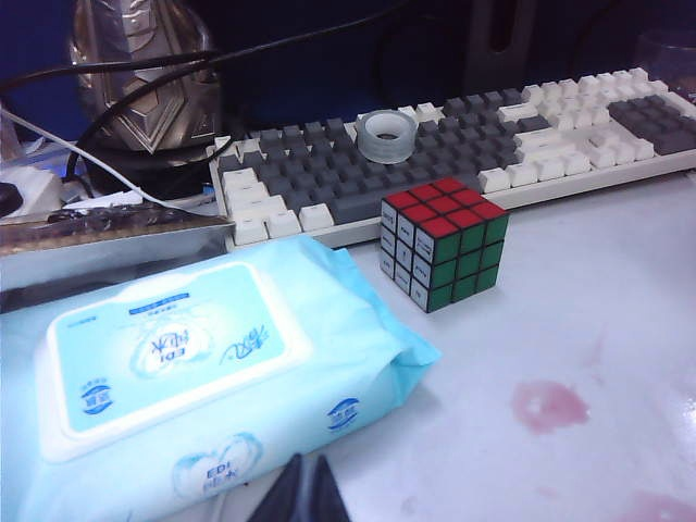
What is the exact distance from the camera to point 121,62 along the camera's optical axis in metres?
0.37

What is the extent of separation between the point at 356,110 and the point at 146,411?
1.459ft

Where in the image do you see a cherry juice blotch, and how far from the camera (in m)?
(550, 405), 0.254 m

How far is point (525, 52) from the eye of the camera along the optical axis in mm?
497

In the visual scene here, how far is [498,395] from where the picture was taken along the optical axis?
0.26 metres

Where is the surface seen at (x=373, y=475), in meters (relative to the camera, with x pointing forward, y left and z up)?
(0.228, -0.007, -0.098)

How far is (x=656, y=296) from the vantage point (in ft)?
1.03

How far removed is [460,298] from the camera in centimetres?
31.8

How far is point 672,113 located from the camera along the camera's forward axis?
1.441 feet

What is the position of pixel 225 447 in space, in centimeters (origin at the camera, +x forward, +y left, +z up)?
(18.9, 5.0, -7.1)

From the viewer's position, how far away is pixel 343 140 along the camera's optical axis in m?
0.42

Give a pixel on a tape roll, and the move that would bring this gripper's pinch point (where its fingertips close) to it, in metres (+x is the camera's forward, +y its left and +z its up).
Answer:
(386,137), offset (0.316, -0.033, 0.142)

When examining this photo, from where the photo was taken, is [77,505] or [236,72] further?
[236,72]

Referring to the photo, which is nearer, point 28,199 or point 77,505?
point 77,505

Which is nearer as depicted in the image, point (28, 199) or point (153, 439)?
point (153, 439)

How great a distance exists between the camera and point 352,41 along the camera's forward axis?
51.6 centimetres

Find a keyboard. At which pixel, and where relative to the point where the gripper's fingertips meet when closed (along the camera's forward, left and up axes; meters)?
[468, 152], offset (0.303, -0.098, 0.126)

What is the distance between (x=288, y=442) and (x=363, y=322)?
6.3 cm

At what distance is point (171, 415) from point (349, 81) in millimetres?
439

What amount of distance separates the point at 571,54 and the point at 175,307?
0.52m

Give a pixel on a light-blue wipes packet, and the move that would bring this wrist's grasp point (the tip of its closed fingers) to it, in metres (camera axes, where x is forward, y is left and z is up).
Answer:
[185,370], offset (0.111, 0.062, -0.007)
